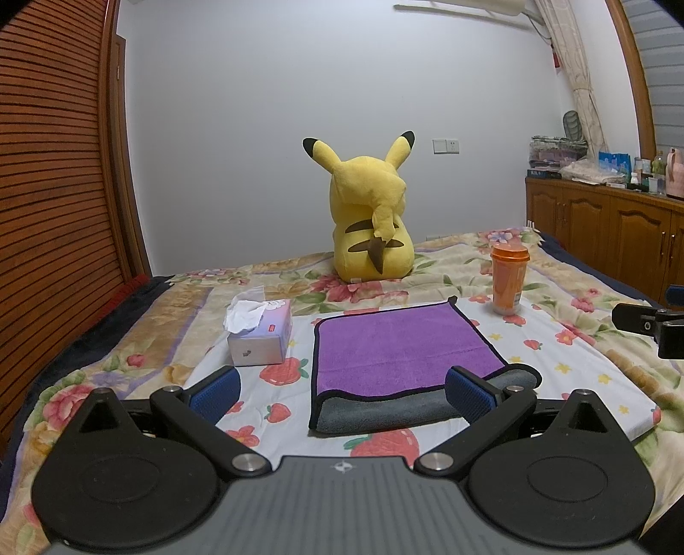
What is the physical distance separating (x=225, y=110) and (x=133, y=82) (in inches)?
30.11

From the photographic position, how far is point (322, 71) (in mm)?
1497

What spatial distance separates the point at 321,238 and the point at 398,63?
119.6 cm

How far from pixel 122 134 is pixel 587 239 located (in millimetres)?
2767

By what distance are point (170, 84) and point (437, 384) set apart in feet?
6.938

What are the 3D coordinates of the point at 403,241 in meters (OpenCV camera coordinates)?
(0.163, -0.153, 0.885)

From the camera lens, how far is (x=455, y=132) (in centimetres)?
168.0

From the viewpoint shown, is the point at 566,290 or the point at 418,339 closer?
the point at 418,339

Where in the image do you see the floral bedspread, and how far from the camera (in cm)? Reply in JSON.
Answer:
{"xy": [128, 342], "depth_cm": 58.1}

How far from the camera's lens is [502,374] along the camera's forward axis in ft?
1.276

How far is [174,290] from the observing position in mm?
878

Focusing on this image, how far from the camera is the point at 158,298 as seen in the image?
80.7cm

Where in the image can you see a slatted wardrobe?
(56, 179)

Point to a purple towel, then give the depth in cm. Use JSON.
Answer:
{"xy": [398, 346], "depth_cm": 52.0}

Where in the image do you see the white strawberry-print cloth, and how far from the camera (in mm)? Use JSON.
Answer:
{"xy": [569, 367], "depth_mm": 393}

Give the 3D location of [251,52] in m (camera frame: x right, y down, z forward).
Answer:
(-0.558, -1.434, 1.403)

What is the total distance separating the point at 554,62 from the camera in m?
1.418

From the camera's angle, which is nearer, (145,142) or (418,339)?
(418,339)

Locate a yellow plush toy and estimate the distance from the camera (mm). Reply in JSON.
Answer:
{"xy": [370, 218], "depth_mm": 848}

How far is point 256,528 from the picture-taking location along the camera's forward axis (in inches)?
1.59

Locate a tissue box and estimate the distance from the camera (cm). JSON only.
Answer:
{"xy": [261, 337], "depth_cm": 49.3}

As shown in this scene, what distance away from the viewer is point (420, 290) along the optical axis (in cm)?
78.3

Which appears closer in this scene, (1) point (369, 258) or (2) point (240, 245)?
(1) point (369, 258)
